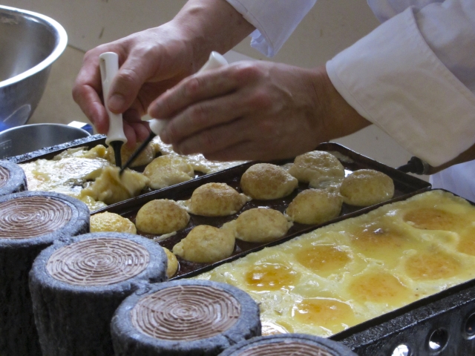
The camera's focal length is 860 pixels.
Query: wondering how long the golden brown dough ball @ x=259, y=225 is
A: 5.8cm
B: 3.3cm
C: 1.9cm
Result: A
